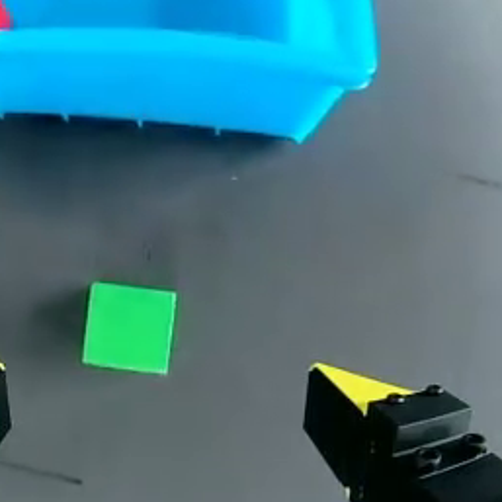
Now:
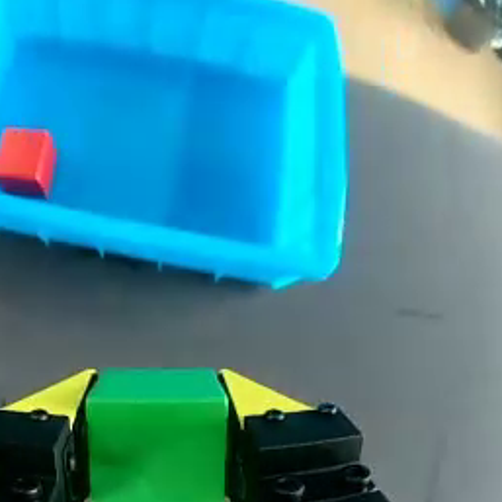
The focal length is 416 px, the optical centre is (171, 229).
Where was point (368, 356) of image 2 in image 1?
[427, 233]
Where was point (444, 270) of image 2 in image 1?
out of view
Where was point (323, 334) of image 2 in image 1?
[367, 203]
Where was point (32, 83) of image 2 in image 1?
out of view
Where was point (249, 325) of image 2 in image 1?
[267, 192]
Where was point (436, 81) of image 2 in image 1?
out of view
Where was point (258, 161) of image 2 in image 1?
[258, 1]
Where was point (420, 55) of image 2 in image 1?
out of view
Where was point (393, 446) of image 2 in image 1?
[467, 356]
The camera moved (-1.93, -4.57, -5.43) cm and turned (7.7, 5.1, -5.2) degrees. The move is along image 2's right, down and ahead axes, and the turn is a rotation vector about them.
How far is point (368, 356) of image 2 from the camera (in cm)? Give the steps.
In image 1: (427, 233)
Lens distortion: too large to triangulate
Depth by eye ≈ 23.9 cm
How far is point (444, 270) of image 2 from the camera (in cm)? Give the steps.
In image 1: out of view, so can't triangulate
Depth by eye ≈ 26.1 cm
